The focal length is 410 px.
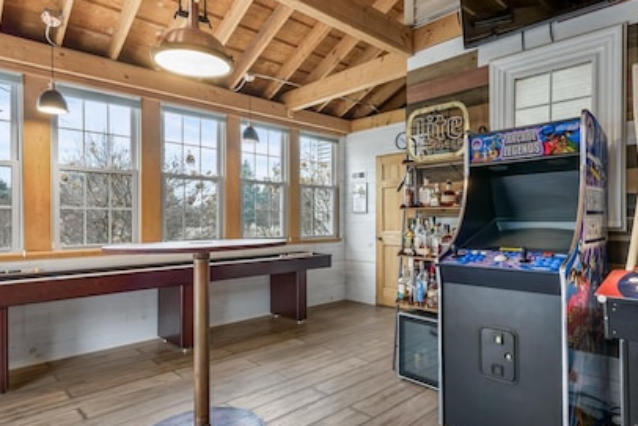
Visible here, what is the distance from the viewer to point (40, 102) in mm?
3399

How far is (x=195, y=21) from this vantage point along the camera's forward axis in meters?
2.16

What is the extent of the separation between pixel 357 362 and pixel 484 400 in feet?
4.90

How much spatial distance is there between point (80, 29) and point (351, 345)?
3.88 m

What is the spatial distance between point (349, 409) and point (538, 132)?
203cm

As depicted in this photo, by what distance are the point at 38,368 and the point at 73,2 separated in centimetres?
308

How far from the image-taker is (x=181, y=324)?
3.98 m

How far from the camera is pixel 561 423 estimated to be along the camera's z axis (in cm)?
181

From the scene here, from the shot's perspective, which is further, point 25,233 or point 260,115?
point 260,115

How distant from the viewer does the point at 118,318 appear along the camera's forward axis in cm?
411

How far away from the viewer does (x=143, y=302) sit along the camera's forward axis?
4269 millimetres

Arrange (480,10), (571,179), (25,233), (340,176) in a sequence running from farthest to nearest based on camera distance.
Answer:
1. (340,176)
2. (25,233)
3. (480,10)
4. (571,179)

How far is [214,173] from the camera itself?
16.4 feet

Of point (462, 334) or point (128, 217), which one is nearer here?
point (462, 334)

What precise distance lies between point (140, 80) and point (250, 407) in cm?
336

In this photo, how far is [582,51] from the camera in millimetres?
2533

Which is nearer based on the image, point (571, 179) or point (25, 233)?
point (571, 179)

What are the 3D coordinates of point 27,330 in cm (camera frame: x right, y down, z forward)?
(-250, 103, 364)

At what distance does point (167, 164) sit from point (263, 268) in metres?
1.56

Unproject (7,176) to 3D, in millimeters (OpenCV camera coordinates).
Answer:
(-2705, -300, 3757)

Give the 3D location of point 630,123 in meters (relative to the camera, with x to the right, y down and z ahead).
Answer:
(1.87, -0.53, 2.33)

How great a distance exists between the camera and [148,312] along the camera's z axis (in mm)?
4292

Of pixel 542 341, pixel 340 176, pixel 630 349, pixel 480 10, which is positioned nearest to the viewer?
pixel 630 349
